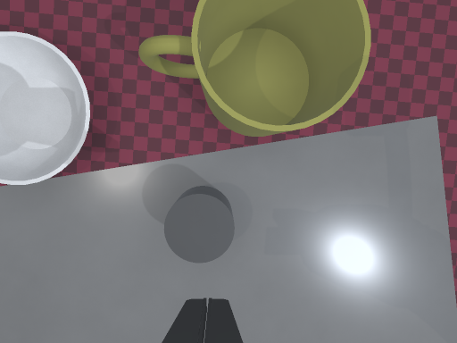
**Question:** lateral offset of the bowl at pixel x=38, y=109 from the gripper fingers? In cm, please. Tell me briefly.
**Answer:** Maybe 14.7 centimetres to the left.

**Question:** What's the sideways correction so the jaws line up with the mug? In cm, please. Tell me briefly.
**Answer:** I'd say 4.1 centimetres to the right.

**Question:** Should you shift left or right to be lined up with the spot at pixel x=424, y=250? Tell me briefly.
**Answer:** My answer: right.

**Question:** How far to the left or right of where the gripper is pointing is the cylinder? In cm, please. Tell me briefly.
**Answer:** Should be 1.3 centimetres to the left.

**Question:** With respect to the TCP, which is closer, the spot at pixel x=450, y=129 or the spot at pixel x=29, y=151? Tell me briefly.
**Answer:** The spot at pixel x=29, y=151 — that one's closer.

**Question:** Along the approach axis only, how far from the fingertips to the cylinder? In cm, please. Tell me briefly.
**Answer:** Roughly 9.8 centimetres ahead of the tips.

